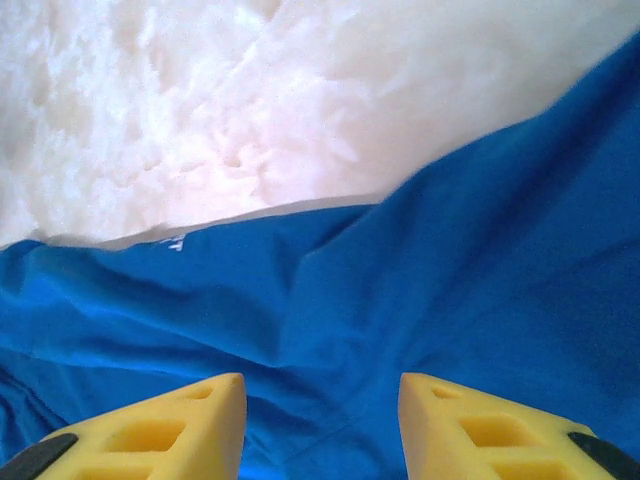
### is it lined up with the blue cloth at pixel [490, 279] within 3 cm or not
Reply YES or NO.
NO.

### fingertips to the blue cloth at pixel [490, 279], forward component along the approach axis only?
1.7 in.

